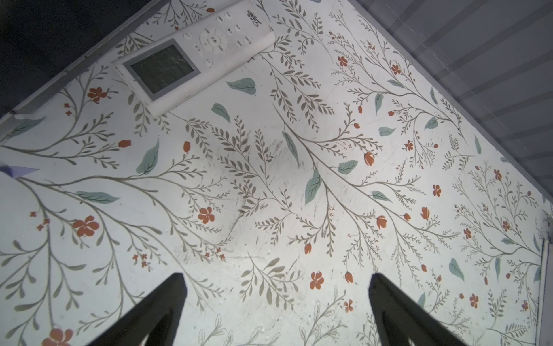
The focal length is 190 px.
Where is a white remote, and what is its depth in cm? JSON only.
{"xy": [173, 67], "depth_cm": 17.8}
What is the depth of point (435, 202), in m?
0.27
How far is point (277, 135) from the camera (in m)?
0.21
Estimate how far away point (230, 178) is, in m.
0.19
